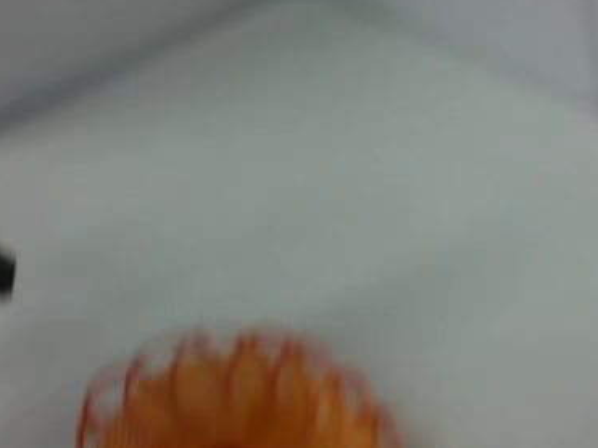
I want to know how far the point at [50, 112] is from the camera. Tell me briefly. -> The point at [50, 112] lies at roughly 937 mm from the camera.
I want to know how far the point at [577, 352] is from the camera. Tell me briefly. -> The point at [577, 352] lies at roughly 492 mm from the camera.
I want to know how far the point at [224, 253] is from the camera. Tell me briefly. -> The point at [224, 253] lies at roughly 659 mm from the camera.
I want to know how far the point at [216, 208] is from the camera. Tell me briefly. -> The point at [216, 208] lies at roughly 714 mm from the camera.
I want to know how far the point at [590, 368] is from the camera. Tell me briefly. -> The point at [590, 368] lies at roughly 480 mm from the camera.
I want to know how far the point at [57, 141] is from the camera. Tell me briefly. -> The point at [57, 141] lies at roughly 894 mm from the camera.
